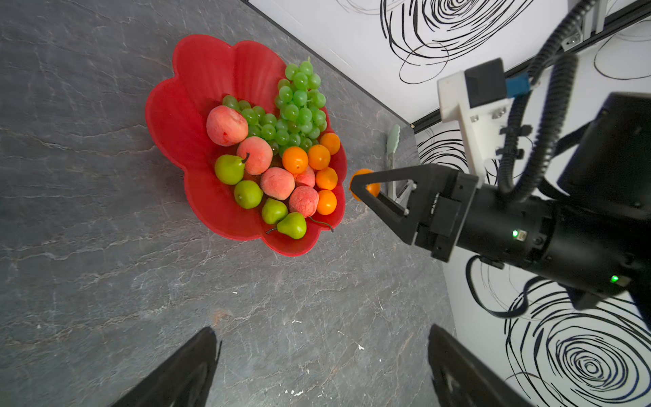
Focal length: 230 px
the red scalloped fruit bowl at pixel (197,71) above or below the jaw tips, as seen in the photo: above
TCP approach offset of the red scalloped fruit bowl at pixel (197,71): 8.3 inches
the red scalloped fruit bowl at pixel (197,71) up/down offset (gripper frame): up 3.9 inches
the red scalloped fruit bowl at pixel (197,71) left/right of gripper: left
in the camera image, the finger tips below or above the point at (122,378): above
